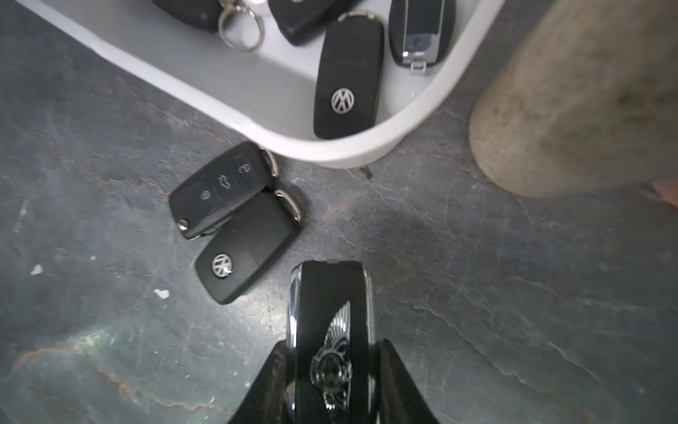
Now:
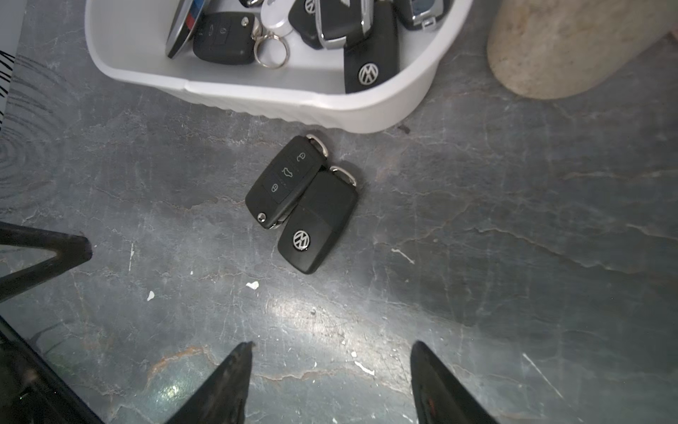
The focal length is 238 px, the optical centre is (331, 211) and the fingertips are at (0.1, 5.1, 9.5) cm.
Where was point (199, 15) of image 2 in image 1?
out of view
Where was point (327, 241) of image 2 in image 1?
[250, 276]
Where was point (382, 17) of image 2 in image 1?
[369, 39]
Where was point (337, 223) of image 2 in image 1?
[265, 259]
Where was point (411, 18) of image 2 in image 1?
[401, 53]
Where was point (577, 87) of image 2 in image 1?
[543, 194]
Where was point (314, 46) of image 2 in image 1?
[291, 41]
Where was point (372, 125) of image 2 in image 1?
[329, 163]
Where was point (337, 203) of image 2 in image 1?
[270, 236]
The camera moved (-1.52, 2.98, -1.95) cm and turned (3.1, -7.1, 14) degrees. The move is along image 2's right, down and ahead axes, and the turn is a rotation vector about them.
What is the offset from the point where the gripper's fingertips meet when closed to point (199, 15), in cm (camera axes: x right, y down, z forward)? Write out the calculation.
In image 1: out of view, so can't triangulate
Estimated depth ≈ 19.3 cm
Right of the camera ≈ -10.8 cm
Down from the camera ≈ -14.9 cm
From the fingertips = (right, down, depth) − fingertips = (-10.8, -14.9, 19.3) − (0.1, 5.1, 9.5) = (-10.9, -20.0, 9.8) cm
Between the fingers? no
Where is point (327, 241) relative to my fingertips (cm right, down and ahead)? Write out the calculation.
In image 1: (250, 276)
Lens distortion: small
Without the rotation = (250, 276) rotated by (-3.1, 7.1, -14) degrees = (300, 302)
Shift in y = 302 − 241 = 61 px
Pixels from centre = 302 − 211 = 91 px
Depth = (focal length × move down − pixels from centre × move ahead) ÷ shift = (238 × 2.98 − 91 × (-1.95)) ÷ 61 = (709.24 − (-177.45)) ÷ 61 = 886.69 ÷ 61 = 14.5 cm
Right of the camera = (x − centre x) × depth ÷ focal length = (327 − 331) × 14.5 ÷ 238 = -0.2 cm
Down from the camera = (y − centre y) × depth ÷ focal length = (241 − 211) × 14.5 ÷ 238 = 1.8 cm
From the fingertips = (right, down, depth) − fingertips = (-0.2, 1.8, 14.5) − (0.1, 5.1, 9.5) = (-0.3, -3.3, 5.0) cm
Between the fingers? no
